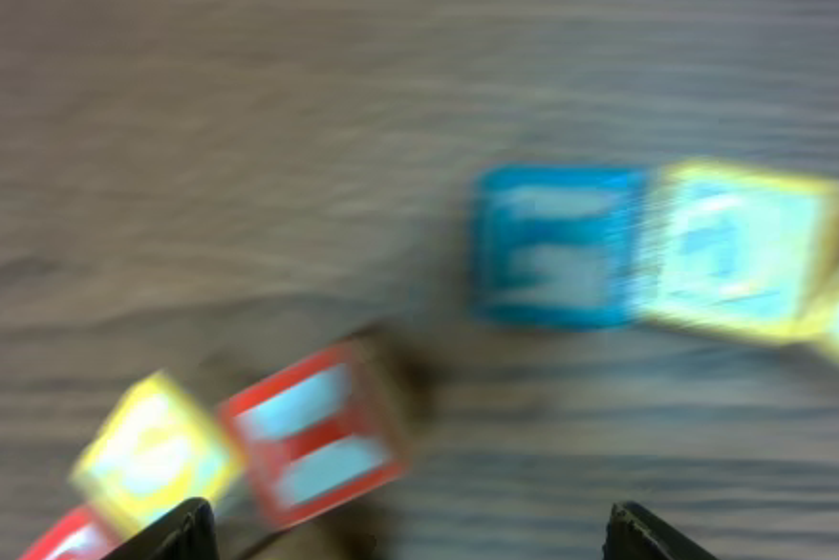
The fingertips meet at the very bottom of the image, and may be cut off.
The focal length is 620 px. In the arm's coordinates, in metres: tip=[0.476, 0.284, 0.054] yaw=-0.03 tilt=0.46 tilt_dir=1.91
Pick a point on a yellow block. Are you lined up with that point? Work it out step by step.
Yellow block: pixel (159, 459)
Where the gripper would land: (450, 448)
Error right in the image ≈ -0.060 m
Error up in the image ≈ 0.001 m
Image right, in the arm's axes = (cos(yaw), sin(yaw)) = (cos(-0.03), sin(-0.03)) = (1.000, -0.030)
Image up, in the arm's axes = (-sin(yaw), cos(yaw)) = (0.030, 1.000)
Move = error right × image right + error up × image up = -0.060 × (1.000, -0.030) + 0.001 × (0.030, 1.000) = (-0.060, 0.003) m
Target = tip + move = (0.476, 0.284) + (-0.060, 0.003) = (0.416, 0.287) m
Length of the move = √((-0.060)² + 0.003²) = 0.060 m
Lined up (within 0.02 m)? 0.060 ≥ 0.02, so no
